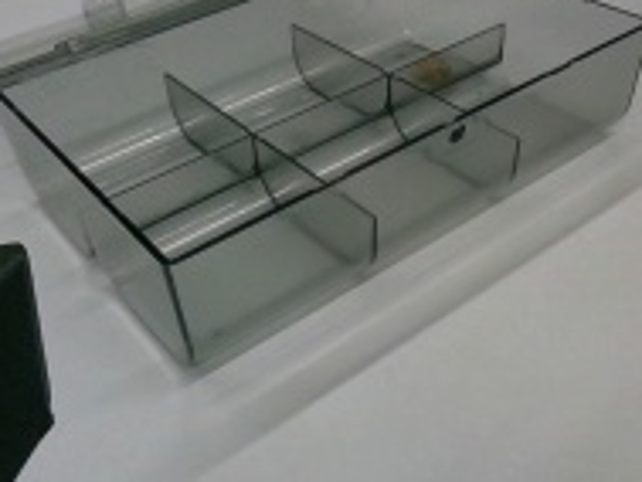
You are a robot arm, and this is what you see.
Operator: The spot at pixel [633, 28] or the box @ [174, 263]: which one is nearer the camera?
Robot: the box @ [174, 263]
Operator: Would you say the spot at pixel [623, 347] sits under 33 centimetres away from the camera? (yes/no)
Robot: yes
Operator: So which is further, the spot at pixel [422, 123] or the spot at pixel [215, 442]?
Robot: the spot at pixel [422, 123]
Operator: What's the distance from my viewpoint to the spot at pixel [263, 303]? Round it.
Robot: 20 centimetres
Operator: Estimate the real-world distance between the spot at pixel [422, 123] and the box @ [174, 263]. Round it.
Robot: 15 centimetres
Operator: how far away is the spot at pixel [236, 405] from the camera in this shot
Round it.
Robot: 19 centimetres
